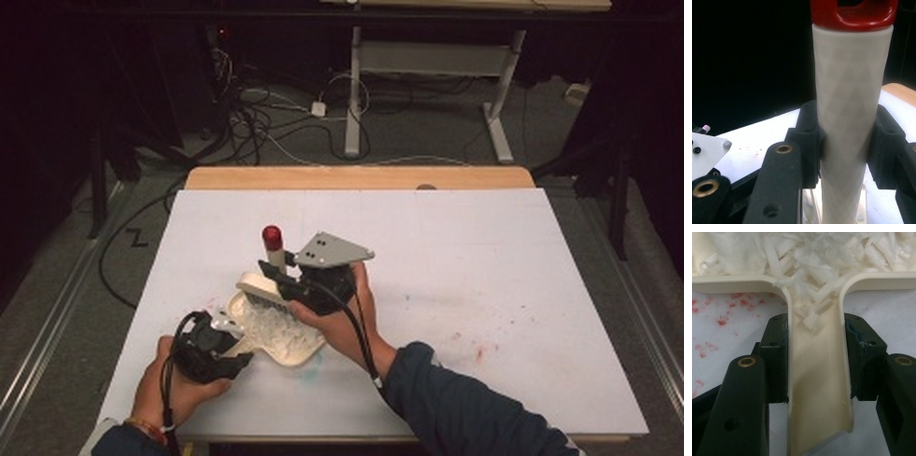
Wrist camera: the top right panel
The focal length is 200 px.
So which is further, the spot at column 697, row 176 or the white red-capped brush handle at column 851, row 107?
spot at column 697, row 176
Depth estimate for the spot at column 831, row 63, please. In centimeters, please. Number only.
6.5
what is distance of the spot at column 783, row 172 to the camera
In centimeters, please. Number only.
6.2
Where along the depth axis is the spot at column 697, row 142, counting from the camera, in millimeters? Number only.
138
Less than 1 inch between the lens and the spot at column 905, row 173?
no
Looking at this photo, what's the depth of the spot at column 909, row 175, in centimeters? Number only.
6.2
